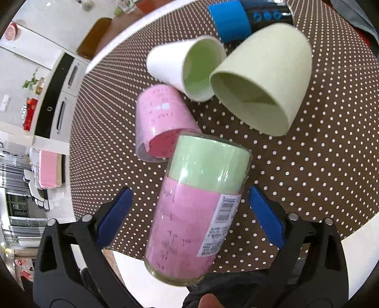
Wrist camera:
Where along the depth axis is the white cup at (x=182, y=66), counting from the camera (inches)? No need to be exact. 5 in
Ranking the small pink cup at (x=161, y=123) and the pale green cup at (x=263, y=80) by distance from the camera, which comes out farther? the small pink cup
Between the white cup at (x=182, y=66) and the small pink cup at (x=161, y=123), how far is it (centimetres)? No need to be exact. 5 cm
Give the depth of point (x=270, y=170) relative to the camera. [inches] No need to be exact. 5 in
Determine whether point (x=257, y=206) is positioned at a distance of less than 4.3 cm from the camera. no
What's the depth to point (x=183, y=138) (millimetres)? 107 mm
